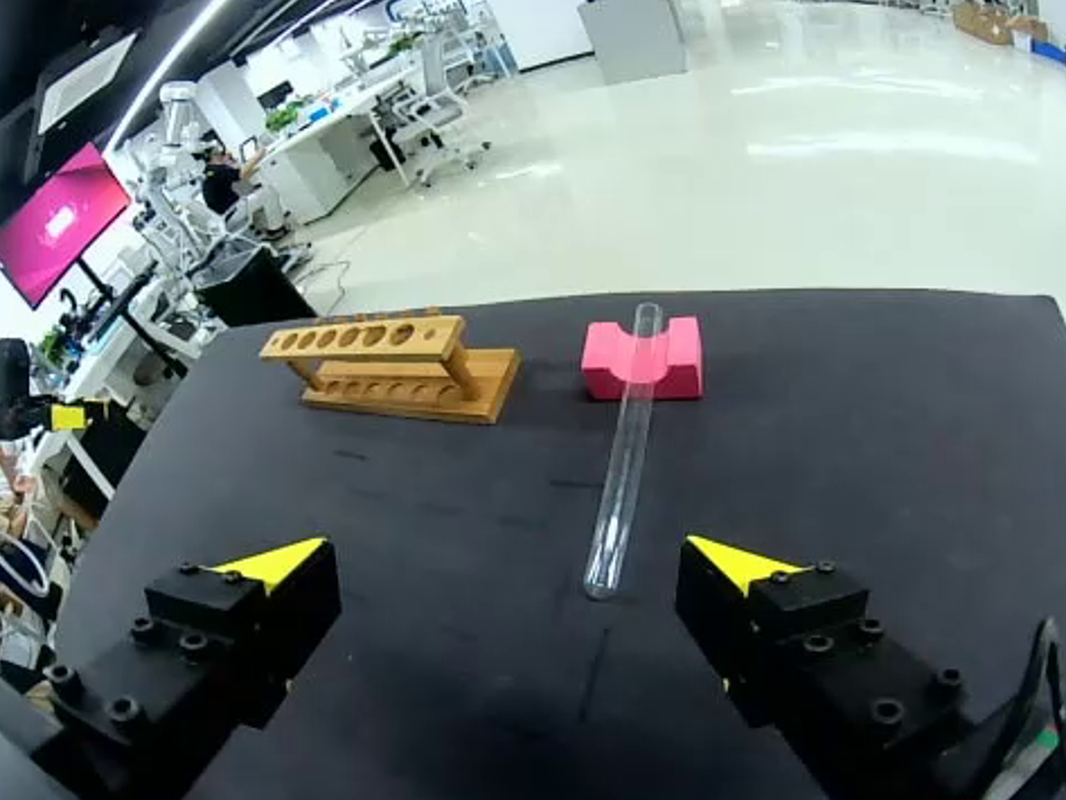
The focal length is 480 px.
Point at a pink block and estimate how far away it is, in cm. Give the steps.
Position in the image: (607, 359)
Edge pixels: (582, 360), (701, 357)
Apparent size = √((701 − 582)² + (360 − 357)²) = 119 px
True size ≈ 8.1 cm
Depth = focal length × true size / apparent size = 480 × 8.1 / 119 = 32.7 cm
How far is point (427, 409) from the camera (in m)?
0.390
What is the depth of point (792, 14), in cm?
342.0
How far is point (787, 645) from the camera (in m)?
0.060
